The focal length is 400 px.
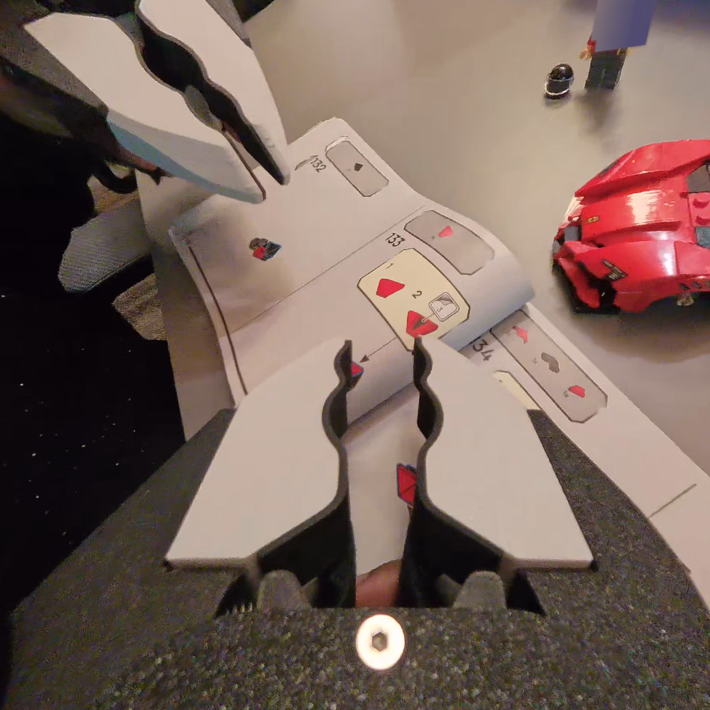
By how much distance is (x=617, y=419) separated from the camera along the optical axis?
13.9 centimetres

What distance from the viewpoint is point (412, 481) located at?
154 millimetres

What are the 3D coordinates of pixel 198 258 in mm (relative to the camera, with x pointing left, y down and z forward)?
(92, -58, 250)

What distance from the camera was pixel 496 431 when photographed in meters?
0.085

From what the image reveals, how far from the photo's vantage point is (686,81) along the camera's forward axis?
19.4cm

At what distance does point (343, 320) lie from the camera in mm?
181

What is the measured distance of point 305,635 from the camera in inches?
1.96

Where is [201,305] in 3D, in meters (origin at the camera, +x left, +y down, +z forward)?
(0.086, -0.028, 0.237)

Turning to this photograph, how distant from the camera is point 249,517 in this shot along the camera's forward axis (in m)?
0.070

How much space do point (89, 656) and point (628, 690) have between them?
67 mm

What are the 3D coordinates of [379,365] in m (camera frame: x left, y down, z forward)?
(-0.011, 0.004, 0.162)

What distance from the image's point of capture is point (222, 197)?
0.270m

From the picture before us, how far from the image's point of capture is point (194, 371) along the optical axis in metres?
0.218
